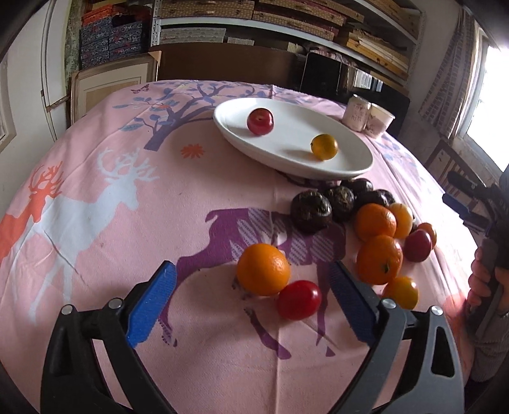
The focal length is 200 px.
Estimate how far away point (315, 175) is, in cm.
19.9
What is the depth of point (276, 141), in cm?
27.7
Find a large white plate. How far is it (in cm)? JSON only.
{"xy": [285, 150], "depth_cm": 26.4}
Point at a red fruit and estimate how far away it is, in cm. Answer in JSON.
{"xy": [299, 301], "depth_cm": 11.2}
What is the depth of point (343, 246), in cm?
17.6
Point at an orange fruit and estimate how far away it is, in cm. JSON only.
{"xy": [262, 266], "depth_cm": 11.6}
